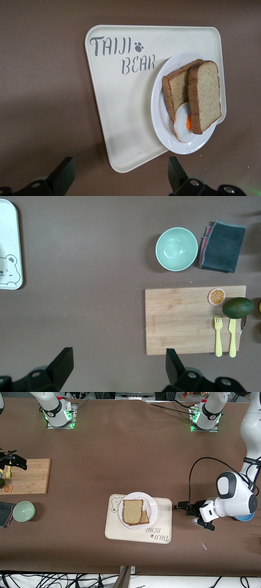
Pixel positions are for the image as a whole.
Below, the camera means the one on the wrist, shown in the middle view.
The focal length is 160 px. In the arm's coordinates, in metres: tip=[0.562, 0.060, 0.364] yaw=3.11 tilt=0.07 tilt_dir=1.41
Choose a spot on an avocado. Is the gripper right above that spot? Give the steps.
Avocado: at (238, 307)
Going straight down, the gripper lands at: (128, 291)
Offset right in the picture ≈ 0.324 m
Offset up in the picture ≈ -0.039 m
Picture right, in the arm's axes = (cos(yaw), sin(yaw)) = (cos(3.11), sin(3.11)) = (-1.000, 0.032)
Picture up, in the arm's axes = (-sin(yaw), cos(yaw)) = (-0.032, -1.000)
Move = offset right * picture right + offset up * picture up = 0.324 * (-1.000, 0.032) + (-0.039) * (-0.032, -1.000) = (-0.323, 0.049) m
Target = tip + move = (0.562, 0.060) + (-0.323, 0.049) = (0.239, 0.109) m
Length of the move = sqrt((-0.323)^2 + 0.049^2) = 0.327 m
Lined up (within 0.02 m)? 0.327 >= 0.02, so no
